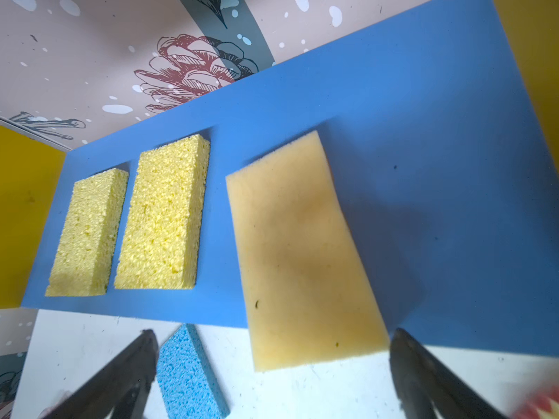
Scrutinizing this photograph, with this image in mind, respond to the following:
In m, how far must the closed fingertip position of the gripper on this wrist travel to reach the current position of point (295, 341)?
0.03

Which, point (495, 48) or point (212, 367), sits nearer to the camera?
point (495, 48)

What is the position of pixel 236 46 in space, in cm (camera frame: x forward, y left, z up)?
(39.7, 7.5, 26.1)

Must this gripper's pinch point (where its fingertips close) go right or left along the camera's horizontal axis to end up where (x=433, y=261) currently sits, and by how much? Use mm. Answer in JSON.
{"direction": "right", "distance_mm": 81}

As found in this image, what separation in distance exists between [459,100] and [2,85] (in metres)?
0.74

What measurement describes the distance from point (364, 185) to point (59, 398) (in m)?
0.62

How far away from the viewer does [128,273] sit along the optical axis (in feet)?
0.63

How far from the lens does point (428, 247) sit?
124mm

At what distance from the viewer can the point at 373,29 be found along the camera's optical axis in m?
0.17

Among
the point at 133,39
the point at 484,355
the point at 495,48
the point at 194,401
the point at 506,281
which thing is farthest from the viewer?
the point at 133,39

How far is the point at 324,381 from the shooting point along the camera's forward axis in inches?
10.10

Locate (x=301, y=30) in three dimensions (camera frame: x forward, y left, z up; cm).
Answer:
(37.5, -3.5, 27.0)

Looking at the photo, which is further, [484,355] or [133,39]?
[133,39]

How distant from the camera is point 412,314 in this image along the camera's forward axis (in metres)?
0.12

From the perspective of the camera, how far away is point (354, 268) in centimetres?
11.8

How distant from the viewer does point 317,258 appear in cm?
12.6

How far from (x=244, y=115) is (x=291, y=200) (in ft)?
0.34

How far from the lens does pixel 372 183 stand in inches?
5.65

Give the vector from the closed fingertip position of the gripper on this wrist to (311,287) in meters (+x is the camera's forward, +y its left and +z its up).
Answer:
(0.029, -0.020, 0.011)

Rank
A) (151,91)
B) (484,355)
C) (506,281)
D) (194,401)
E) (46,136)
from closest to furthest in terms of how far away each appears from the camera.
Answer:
(506,281)
(484,355)
(194,401)
(151,91)
(46,136)

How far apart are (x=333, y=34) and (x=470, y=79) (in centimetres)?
31.4

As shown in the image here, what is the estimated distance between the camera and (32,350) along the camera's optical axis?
0.49 meters

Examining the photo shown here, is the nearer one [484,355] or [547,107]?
[547,107]

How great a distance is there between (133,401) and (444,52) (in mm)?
225

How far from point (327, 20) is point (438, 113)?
31.7 centimetres

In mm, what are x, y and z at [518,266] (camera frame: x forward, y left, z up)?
(108, -107, -24)

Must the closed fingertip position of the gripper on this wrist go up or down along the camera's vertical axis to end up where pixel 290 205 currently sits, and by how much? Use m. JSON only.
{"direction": "up", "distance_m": 0.052}
